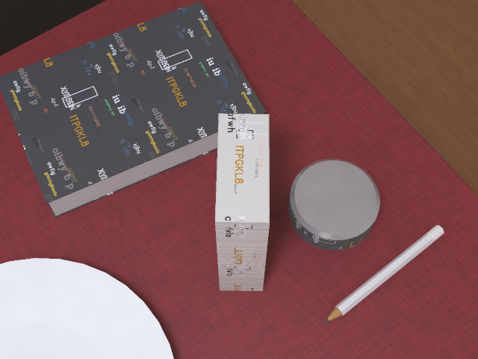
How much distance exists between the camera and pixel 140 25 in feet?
2.505

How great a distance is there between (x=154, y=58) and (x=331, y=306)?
30.8cm

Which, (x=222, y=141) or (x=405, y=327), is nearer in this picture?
(x=222, y=141)

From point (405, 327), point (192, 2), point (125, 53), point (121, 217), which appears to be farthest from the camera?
point (192, 2)

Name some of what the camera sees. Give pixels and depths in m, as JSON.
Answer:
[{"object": "box", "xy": [242, 200], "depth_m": 0.532}, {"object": "pencil", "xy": [385, 273], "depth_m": 0.666}]

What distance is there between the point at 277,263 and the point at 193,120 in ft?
0.535

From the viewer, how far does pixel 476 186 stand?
4.702 feet

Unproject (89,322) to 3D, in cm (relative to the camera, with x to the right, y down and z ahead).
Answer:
(-13.5, 12.9, 64.7)

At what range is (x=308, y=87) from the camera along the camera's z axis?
771 millimetres

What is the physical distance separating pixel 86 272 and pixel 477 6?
129.2cm

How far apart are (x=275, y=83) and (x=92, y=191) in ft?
0.749

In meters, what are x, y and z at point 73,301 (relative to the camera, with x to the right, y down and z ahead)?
(-0.150, 0.110, 0.652)

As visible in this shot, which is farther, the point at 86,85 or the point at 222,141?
the point at 86,85

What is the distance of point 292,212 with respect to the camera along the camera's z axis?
26.54 inches

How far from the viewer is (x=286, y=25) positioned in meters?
0.808

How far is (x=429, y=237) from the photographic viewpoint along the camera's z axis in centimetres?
68.3

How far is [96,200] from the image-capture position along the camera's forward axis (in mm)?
709

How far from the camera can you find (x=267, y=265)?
2.232 feet
